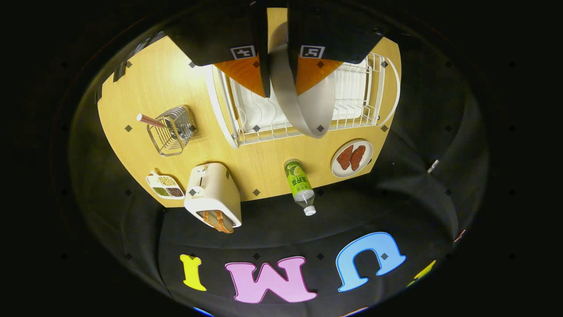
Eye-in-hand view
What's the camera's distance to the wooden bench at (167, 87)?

around 23.4cm

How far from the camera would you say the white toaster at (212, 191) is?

around 33.0cm

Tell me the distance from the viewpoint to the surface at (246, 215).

around 60.4cm

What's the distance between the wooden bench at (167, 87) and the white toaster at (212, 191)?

around 32.1cm

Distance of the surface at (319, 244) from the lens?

around 43.1cm

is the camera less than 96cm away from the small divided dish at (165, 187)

yes

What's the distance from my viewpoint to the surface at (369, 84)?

around 30.6cm

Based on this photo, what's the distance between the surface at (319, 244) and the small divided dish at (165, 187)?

around 66.4cm

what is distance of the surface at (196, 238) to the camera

around 51.7cm

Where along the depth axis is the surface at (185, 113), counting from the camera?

around 27.9cm

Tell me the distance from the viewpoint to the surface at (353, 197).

around 57.2cm

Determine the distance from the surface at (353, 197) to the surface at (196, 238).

around 80.1cm

